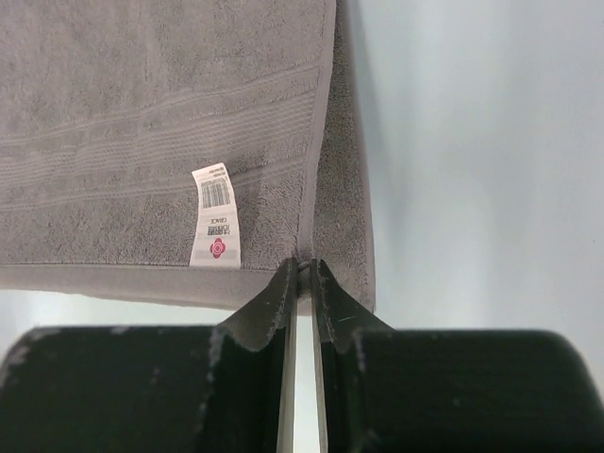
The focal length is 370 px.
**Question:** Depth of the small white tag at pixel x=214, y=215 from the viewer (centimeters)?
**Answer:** 19 cm

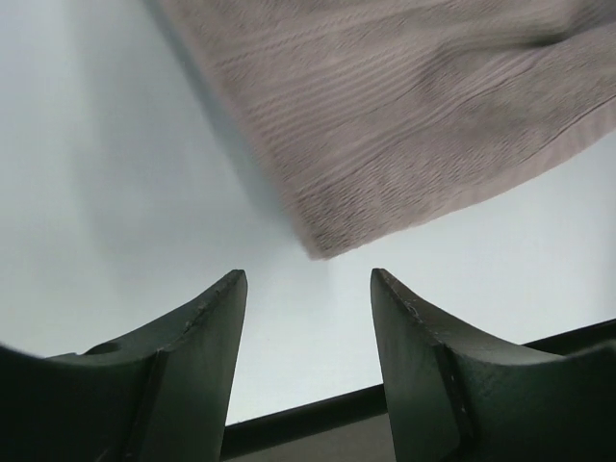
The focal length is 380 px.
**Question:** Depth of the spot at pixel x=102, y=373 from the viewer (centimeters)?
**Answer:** 5 cm

